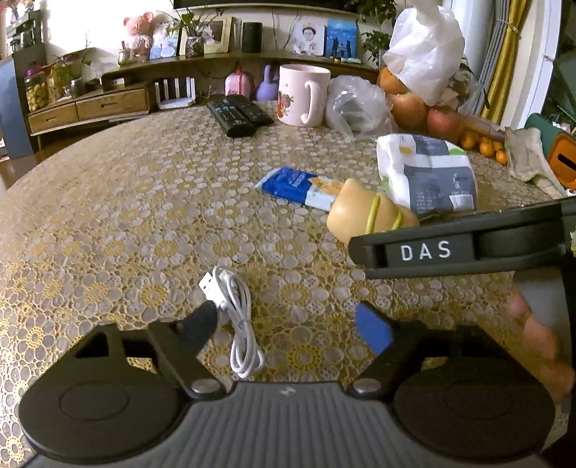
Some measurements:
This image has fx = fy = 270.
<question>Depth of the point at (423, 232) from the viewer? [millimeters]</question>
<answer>I'd say 96 millimeters.</answer>
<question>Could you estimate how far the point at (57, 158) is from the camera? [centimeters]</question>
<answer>Approximately 32.6 centimeters.</answer>
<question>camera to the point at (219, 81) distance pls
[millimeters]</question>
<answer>1547 millimeters or so.</answer>
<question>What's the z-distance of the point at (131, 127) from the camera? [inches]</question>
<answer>16.0 inches or so.</answer>
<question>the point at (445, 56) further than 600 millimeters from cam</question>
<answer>Nope</answer>
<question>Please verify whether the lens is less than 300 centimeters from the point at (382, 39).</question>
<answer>Yep</answer>
